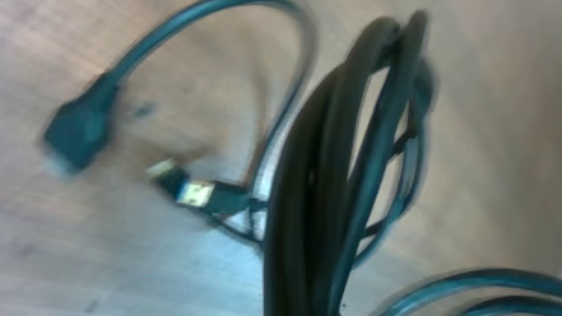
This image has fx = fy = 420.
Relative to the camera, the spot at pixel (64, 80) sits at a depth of 7.1 inches.
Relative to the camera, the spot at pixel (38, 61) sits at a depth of 6.8 inches.
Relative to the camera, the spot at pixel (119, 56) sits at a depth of 7.6 inches.
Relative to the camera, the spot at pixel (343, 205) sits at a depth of 2.7 inches.
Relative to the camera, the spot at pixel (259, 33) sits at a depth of 9.2 inches.
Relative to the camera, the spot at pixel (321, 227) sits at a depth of 2.7 inches.
